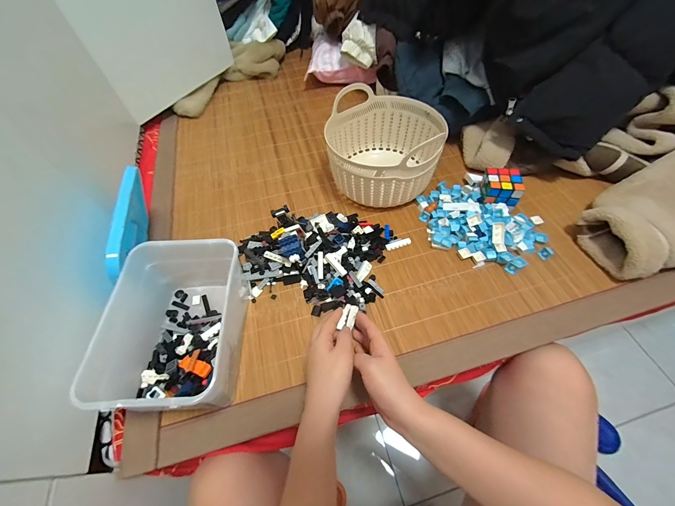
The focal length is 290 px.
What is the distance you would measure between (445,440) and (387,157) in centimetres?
57.5

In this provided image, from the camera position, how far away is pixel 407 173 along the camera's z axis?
1.697 feet

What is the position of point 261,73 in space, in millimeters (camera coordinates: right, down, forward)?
(-235, -560, 914)

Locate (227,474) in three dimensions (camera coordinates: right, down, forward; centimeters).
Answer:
(-13.9, 27.7, 36.8)

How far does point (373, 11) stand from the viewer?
70.7 cm

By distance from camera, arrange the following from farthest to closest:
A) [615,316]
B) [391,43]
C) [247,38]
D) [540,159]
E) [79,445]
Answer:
[247,38], [391,43], [540,159], [615,316], [79,445]

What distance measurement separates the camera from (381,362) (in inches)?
13.55

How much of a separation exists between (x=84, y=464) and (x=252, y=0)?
1.099 m

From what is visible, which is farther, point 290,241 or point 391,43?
point 391,43

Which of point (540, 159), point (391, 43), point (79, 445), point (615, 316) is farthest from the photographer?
point (391, 43)

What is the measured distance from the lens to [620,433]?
77.0 cm

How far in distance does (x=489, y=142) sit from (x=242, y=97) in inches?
27.18

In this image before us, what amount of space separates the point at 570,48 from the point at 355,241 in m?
0.520

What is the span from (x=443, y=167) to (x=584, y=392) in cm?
49.0

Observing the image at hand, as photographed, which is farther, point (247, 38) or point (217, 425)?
point (247, 38)

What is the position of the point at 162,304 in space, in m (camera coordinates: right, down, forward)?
(-0.289, 0.085, 0.484)

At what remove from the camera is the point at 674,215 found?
50.6cm

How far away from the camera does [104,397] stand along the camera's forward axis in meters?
0.344

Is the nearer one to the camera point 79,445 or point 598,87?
point 79,445

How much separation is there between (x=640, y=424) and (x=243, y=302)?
41.77 inches

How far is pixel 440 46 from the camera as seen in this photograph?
2.006ft

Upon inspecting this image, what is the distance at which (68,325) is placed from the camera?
0.390 meters

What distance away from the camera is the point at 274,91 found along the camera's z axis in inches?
34.68
